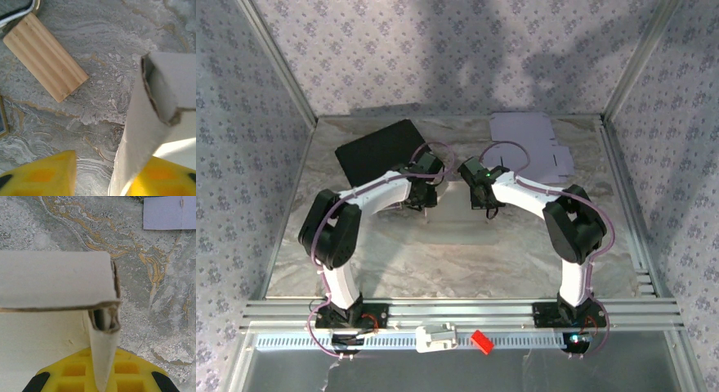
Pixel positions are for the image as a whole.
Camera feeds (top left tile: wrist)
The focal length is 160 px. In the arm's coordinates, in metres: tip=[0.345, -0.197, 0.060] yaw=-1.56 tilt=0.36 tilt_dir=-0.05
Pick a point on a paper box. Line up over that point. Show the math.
Paper box: pixel (193, 81)
Spot straight below the gripper: (97, 135)
Gap right in the picture ≈ 0.062 m
Gap up in the picture ≈ 0.044 m
Picture right, in the arm's axes = (cos(yaw), sin(yaw)) = (cos(-1.56), sin(-1.56)) = (0.011, -1.000)
Picture up, in the arm's axes = (-sin(yaw), cos(yaw)) = (1.000, 0.011)
Move = gap right × picture right + gap up × picture up = 0.062 × (0.011, -1.000) + 0.044 × (1.000, 0.011) = (0.045, -0.062) m
New position = tip + move = (0.345, -0.197) + (0.045, -0.062) = (0.390, -0.259) m
Distance to move = √(0.045² + (-0.062)²) = 0.077 m
Lined up before the move (within 0.02 m)? 0.077 ≥ 0.02, so no
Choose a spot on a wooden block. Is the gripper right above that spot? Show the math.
Wooden block: pixel (45, 57)
Spot straight below the gripper: (97, 135)
Gap right in the picture ≈ -0.036 m
Gap up in the picture ≈ 0.062 m
Picture right, in the arm's axes = (cos(yaw), sin(yaw)) = (cos(-1.56), sin(-1.56)) = (0.011, -1.000)
Picture up, in the arm's axes = (-sin(yaw), cos(yaw)) = (1.000, 0.011)
Move = gap right × picture right + gap up × picture up = -0.036 × (0.011, -1.000) + 0.062 × (1.000, 0.011) = (0.062, 0.037) m
New position = tip + move = (0.345, -0.197) + (0.062, 0.037) = (0.407, -0.160) m
Distance to move = √(0.062² + 0.037²) = 0.072 m
Lined up (within 0.02 m)? 0.072 ≥ 0.02, so no
